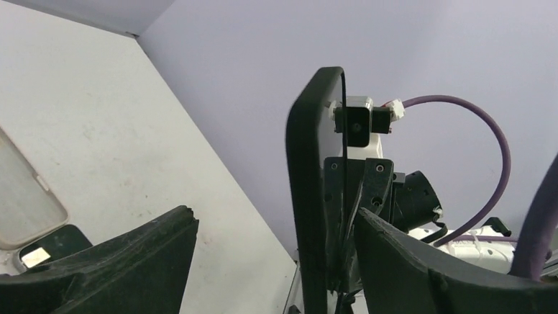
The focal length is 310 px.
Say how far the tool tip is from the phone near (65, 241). Looks like 299 mm.
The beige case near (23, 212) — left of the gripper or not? yes
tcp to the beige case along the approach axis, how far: Around 90 mm forward.
